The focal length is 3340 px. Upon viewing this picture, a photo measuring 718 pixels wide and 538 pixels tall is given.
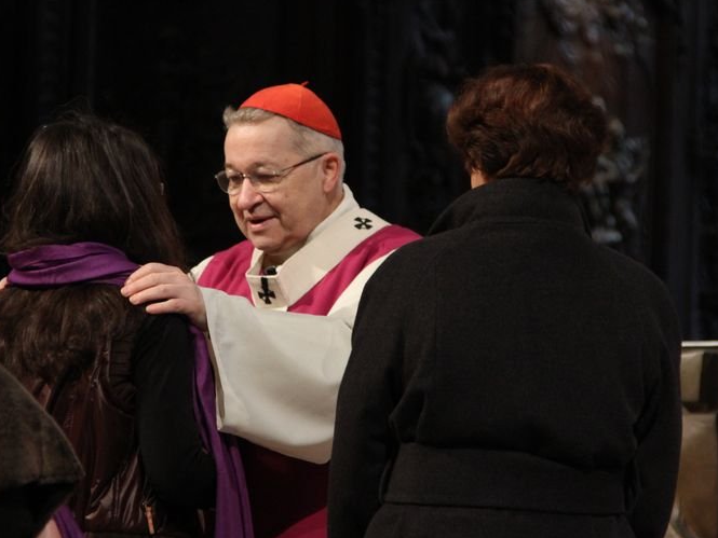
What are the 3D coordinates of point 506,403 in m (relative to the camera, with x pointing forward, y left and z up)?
(4.74, -0.21, -0.19)

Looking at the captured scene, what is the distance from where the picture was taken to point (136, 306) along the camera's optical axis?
5062 millimetres

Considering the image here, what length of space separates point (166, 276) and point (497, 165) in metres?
0.53

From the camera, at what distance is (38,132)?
17.0 ft

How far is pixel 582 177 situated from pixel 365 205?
875 cm

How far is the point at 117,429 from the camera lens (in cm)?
502

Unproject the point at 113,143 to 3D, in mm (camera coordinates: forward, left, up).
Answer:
(5145, 378, 193)

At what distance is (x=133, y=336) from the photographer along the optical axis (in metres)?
5.04

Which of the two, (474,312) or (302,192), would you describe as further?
(302,192)

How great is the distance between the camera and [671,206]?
17546 millimetres

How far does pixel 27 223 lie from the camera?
517 cm

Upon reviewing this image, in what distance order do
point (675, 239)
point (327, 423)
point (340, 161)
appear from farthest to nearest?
point (675, 239) → point (340, 161) → point (327, 423)

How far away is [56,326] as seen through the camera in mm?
4998

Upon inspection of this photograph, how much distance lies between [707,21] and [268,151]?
11.2 metres

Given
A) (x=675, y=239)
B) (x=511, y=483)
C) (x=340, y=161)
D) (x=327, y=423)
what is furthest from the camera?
(x=675, y=239)

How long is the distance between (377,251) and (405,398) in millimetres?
2387

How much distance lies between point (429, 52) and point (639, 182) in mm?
3224

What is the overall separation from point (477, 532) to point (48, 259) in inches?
31.3

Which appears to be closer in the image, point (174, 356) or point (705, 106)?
point (174, 356)

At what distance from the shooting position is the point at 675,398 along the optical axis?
505 centimetres

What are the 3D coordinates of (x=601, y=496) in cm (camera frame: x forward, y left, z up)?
(485, -35, -33)

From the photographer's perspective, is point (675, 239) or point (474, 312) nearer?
point (474, 312)

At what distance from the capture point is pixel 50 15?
12.2m
